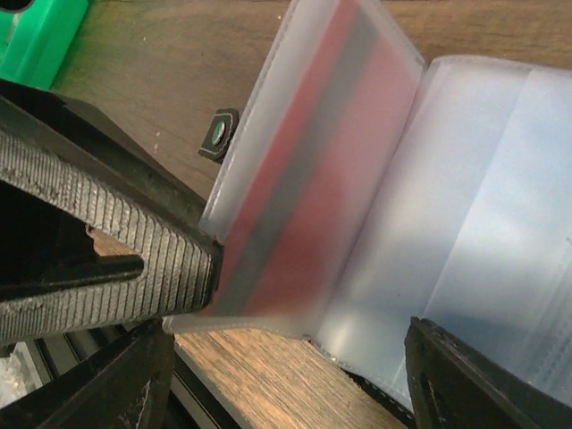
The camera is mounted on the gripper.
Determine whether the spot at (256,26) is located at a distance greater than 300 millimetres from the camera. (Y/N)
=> N
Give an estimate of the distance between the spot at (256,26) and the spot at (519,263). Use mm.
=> around 166 millimetres
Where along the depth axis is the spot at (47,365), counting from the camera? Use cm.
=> around 24.4 centimetres
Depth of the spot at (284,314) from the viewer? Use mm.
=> around 104 millimetres
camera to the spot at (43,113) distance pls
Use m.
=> around 0.102 metres
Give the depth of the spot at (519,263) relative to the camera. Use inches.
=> around 3.4 inches
